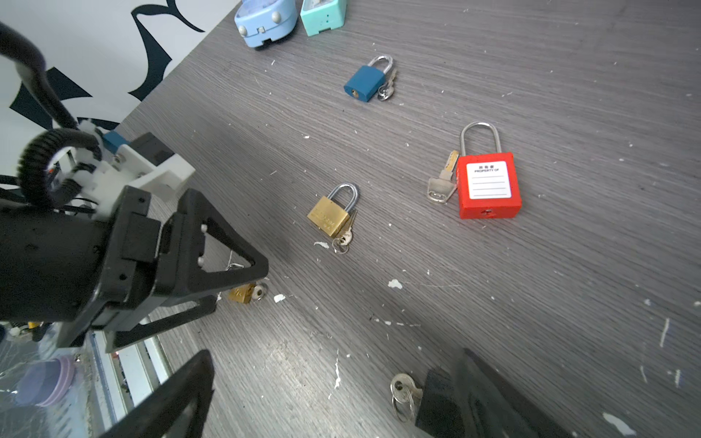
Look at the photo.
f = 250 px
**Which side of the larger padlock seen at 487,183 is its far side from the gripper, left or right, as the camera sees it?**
Right

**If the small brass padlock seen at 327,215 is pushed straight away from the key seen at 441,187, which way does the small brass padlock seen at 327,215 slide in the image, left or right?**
Left

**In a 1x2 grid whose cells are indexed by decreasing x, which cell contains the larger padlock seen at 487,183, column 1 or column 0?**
Column 0

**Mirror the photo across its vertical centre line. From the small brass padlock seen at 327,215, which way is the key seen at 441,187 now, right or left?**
Left

